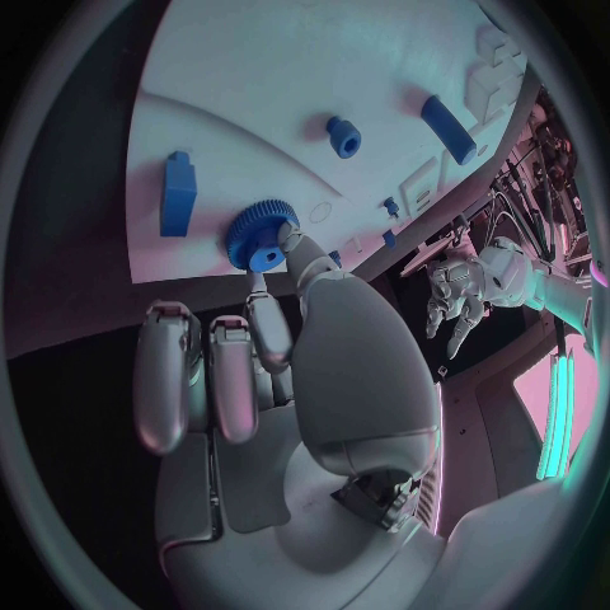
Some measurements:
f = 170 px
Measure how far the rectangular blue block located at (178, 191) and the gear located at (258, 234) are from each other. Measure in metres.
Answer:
0.064 metres
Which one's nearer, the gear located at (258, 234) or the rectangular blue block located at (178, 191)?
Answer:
the rectangular blue block
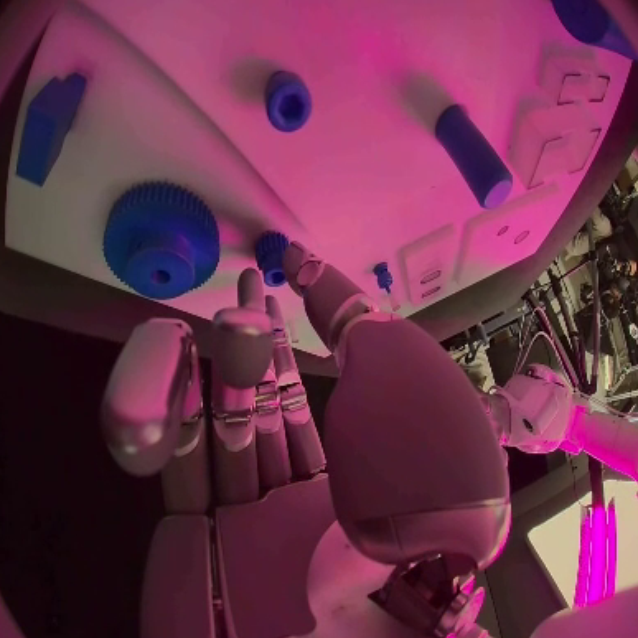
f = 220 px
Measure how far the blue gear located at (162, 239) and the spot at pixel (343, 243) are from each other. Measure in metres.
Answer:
0.110 metres
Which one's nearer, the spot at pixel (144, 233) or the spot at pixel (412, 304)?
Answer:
the spot at pixel (144, 233)
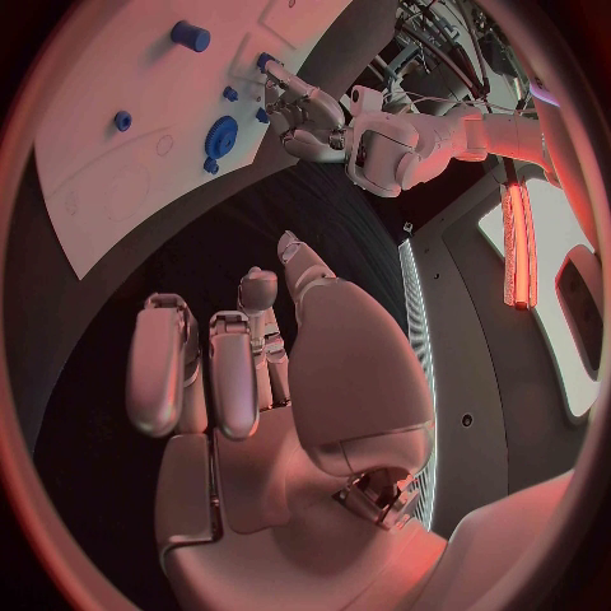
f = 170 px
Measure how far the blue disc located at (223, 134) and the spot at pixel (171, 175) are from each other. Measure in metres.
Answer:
0.088 metres
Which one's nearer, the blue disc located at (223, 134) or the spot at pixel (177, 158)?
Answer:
the spot at pixel (177, 158)
